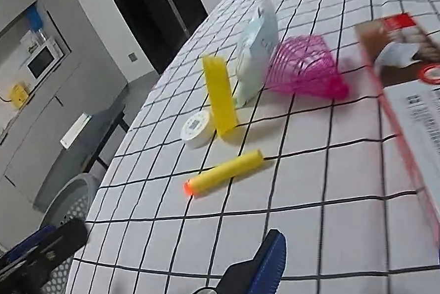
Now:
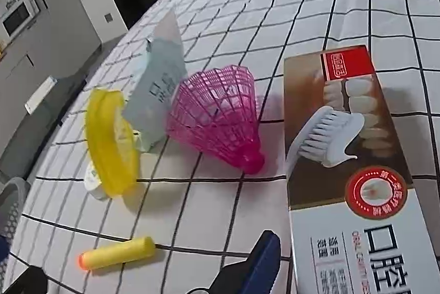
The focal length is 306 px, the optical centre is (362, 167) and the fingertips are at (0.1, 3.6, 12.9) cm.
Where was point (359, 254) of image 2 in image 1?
[433, 100]
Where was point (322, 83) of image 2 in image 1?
[385, 32]
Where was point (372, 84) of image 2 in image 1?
[418, 29]
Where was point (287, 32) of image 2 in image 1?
[339, 21]
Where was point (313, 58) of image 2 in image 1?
[374, 22]
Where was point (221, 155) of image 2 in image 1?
[313, 92]
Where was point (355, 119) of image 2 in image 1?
[413, 45]
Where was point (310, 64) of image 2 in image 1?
[373, 25]
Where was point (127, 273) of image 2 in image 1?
[235, 185]
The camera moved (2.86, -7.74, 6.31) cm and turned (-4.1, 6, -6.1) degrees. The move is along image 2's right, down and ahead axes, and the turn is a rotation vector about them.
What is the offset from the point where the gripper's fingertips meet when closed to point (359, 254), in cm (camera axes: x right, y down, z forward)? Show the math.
In image 1: (433, 100)
Lens distortion: small
With the camera's turn undone = (433, 100) rotated by (4.1, -6, 6.1) degrees = (409, 85)
Parallax in y = 85 - 254 = -169 px
Pixels from centre = 85 - 167 = -82 px
Depth = (focal length × move down - pixels from centre × move ahead) / parallax = (306 × (-7.74) - (-82) × 6.31) / (-169) = (-2368.44 - (-517.42)) / (-169) = -1851.02 / (-169) = 11.0 cm
Right of the camera = (x - centre x) × depth / focal length = (359 - 362) × 11.0 / 306 = -0.1 cm
Down from the camera = (y - centre y) × depth / focal length = (254 - 167) × 11.0 / 306 = 3.1 cm
Offset = (right, down, depth) - fingertips = (-0.1, 3.1, 11.0) - (0.1, 3.6, 12.9) = (-0.2, -0.5, -1.9) cm
Would the fingertips close on that exact spot? yes
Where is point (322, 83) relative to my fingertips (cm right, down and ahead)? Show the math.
In image 1: (385, 32)
Lens distortion: too large to triangulate
Depth by eye ≈ 15.7 cm
Right of the camera = (x - centre x) × depth / focal length = (322 - 362) × 15.7 / 306 = -2.1 cm
Down from the camera = (y - centre y) × depth / focal length = (83 - 167) × 15.7 / 306 = -4.3 cm
Offset = (right, down, depth) - fingertips = (-2.1, -4.3, 15.7) - (0.1, 3.6, 12.9) = (-2.2, -7.9, 2.8) cm
Would the fingertips close on that exact spot? no
